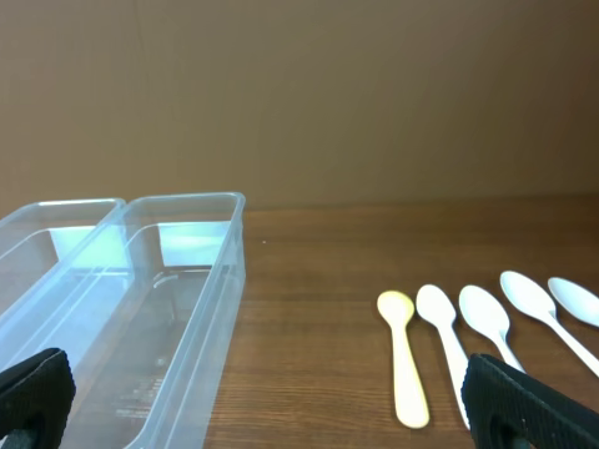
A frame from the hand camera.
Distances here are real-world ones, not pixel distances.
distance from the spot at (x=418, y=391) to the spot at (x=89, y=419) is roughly 25.3 cm
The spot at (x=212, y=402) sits 30.7 cm from the camera.
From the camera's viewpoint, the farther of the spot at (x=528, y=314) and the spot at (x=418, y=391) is the spot at (x=528, y=314).
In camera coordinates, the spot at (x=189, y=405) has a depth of 24.1 cm.
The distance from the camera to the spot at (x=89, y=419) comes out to 29.9 cm.
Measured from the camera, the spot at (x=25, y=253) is 43.5 cm away.
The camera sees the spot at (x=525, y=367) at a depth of 33.3 cm.
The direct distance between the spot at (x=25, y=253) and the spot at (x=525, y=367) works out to 50.7 cm.
